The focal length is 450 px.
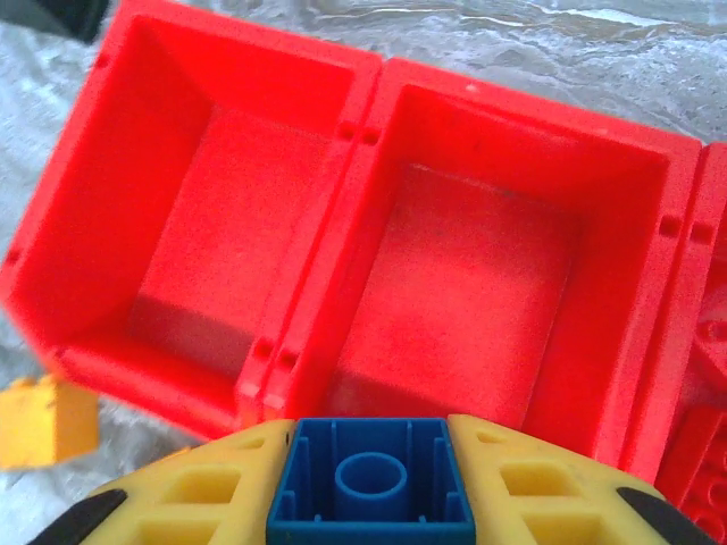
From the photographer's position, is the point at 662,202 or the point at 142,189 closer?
the point at 662,202

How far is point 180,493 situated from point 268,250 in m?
0.19

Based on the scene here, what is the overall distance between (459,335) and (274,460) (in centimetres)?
16.9

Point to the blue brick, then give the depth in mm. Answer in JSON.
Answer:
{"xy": [370, 483], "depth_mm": 81}

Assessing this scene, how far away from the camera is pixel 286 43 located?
0.583ft

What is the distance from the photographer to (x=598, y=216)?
211 millimetres

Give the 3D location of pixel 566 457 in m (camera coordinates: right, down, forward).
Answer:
(0.032, 0.030, 0.071)

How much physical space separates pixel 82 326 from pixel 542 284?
0.23 metres

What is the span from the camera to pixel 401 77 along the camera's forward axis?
0.556ft

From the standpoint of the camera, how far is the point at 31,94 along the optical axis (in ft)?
0.92

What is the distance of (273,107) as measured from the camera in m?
0.23

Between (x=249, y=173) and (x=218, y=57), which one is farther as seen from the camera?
(x=249, y=173)

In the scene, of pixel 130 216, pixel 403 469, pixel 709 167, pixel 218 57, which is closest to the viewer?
pixel 403 469

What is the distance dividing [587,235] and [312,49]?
15.5cm

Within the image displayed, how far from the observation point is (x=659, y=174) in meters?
0.16

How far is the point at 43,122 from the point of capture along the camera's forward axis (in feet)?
0.91

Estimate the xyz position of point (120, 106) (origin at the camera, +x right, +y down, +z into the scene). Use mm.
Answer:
(-107, -73, 193)

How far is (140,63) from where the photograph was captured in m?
0.19
